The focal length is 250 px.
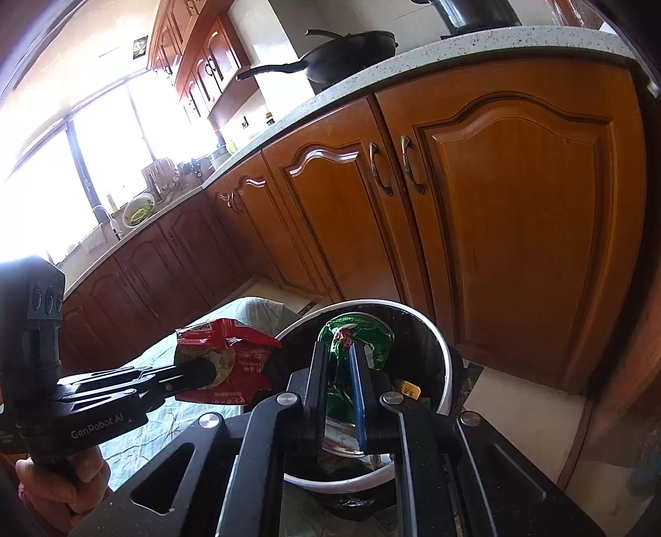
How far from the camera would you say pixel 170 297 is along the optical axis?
1.335 metres

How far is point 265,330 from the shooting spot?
0.418 metres

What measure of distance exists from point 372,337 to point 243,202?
3.449 feet

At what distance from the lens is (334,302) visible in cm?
99.2

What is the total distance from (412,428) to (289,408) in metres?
0.039

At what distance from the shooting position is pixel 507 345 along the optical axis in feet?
1.590

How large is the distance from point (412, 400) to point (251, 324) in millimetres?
365

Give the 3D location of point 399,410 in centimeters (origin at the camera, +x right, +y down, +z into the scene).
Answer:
(2.0, 4.1, 7.3)

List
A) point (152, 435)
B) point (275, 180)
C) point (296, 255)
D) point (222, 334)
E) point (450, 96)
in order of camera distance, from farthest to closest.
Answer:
point (296, 255) → point (275, 180) → point (450, 96) → point (152, 435) → point (222, 334)

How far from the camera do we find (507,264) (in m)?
0.384

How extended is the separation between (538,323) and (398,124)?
0.465m

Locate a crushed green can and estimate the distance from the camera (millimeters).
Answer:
[355, 335], 141 millimeters

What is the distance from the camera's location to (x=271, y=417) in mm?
69

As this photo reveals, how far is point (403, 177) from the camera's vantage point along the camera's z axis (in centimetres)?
44.1

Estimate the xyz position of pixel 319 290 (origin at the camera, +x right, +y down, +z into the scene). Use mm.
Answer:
(-67, 26, 1028)

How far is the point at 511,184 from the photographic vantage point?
0.977ft

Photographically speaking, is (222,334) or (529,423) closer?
(222,334)

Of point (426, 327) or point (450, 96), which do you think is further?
point (450, 96)
